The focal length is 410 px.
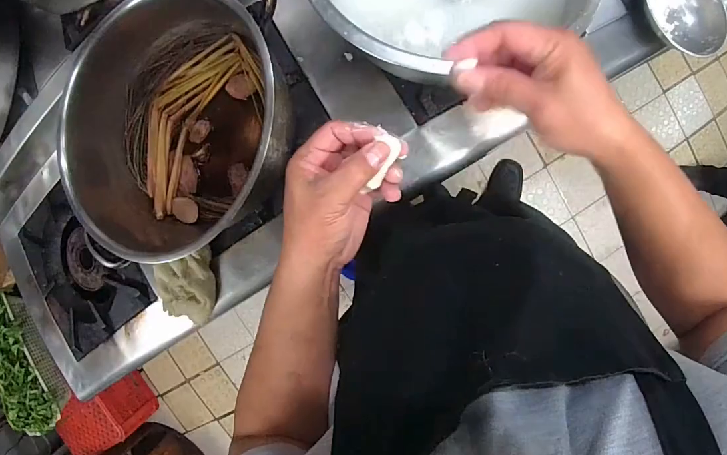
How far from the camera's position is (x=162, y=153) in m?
0.53

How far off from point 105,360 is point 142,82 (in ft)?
1.69

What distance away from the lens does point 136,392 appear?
1477 millimetres

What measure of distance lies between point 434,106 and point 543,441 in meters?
0.47

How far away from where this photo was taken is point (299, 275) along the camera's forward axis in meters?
0.34

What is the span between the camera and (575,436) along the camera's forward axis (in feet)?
0.54

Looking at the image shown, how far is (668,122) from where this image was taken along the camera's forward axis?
3.898ft

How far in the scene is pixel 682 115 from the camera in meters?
1.17

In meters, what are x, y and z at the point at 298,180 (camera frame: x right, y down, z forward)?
(-0.053, -0.037, 0.324)

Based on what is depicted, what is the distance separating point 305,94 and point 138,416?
5.256ft

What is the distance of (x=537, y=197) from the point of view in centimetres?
129.6

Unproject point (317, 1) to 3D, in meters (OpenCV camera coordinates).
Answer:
(-0.054, -0.229, 0.373)

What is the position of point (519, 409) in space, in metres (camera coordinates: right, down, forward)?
(0.078, 0.095, 0.187)

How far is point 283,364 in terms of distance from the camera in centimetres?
35.4

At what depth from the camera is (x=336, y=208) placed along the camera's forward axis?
311 mm
